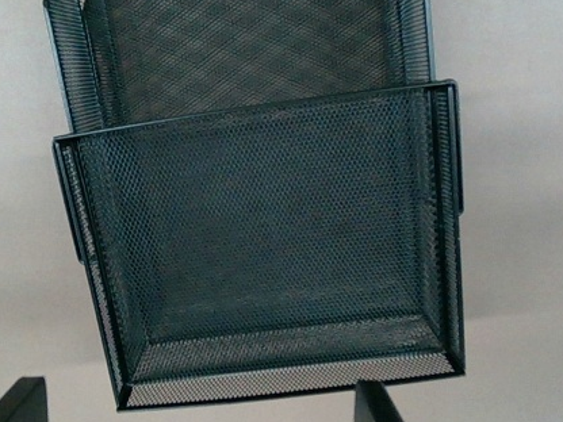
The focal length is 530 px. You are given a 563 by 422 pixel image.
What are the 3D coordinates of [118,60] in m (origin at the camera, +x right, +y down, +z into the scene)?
(-0.144, -0.133, 0.448)

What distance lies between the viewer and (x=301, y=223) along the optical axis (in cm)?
48.6

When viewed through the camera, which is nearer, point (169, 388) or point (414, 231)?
point (169, 388)

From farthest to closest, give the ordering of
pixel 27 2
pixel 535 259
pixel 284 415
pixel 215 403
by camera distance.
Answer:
pixel 284 415, pixel 535 259, pixel 27 2, pixel 215 403

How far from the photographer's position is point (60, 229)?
1.598 feet

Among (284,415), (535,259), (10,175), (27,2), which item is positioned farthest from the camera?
(284,415)

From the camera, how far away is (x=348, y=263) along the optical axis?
0.496 meters

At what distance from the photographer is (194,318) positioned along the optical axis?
1.647 ft

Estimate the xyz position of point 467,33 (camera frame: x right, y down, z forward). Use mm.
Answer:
(158, -152, 456)

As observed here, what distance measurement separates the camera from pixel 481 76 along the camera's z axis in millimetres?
465

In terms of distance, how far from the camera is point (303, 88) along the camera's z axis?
459mm

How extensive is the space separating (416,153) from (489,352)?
0.242m

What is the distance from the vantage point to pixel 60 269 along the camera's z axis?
497mm

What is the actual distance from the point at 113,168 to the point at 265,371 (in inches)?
7.65

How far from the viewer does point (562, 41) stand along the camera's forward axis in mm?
460

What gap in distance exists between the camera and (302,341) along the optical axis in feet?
1.390

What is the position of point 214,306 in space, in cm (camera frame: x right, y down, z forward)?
(-6.5, 9.2, 50.2)

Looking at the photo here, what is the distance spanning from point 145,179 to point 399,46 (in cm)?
24.9

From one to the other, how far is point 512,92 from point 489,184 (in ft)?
0.271

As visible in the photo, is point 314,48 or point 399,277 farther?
point 399,277

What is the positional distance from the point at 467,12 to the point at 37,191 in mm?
417

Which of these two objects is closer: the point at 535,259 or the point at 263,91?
the point at 263,91

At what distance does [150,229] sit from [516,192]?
337mm
